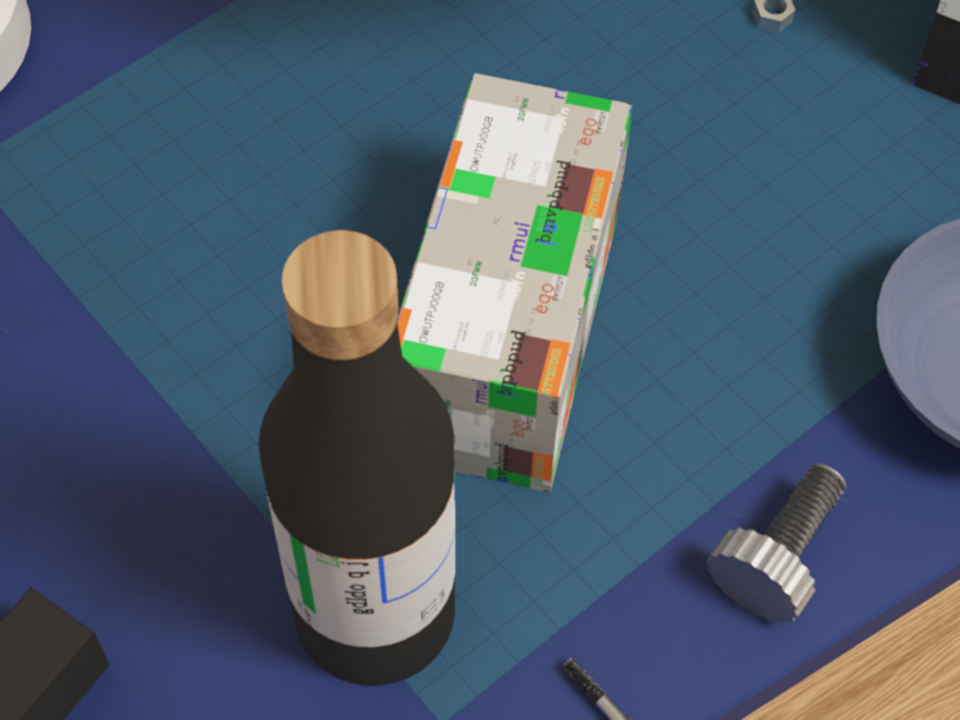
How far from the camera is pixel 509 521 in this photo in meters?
0.700

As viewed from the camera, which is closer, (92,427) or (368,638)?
(368,638)

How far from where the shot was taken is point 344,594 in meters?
0.593

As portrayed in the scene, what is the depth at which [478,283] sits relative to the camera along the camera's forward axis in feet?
2.166

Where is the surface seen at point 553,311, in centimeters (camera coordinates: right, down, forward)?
(2.6, -1.7, 65.5)

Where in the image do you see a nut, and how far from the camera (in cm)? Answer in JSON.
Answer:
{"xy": [772, 19], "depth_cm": 81.3}

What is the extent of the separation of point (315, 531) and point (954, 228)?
1.016 feet

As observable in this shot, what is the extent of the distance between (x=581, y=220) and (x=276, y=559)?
171mm

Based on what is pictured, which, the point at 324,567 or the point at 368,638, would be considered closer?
the point at 324,567

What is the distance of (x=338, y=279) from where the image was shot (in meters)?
0.481

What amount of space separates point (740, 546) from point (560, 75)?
0.250m

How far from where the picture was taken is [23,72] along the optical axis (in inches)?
31.69

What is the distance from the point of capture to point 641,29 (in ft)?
2.690

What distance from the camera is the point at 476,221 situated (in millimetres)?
673

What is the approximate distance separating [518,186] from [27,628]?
0.780ft

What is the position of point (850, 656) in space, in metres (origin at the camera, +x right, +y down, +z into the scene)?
(0.334, 0.267, 1.652)

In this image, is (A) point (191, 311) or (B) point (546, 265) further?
(A) point (191, 311)

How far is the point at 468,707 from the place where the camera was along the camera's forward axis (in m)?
0.664
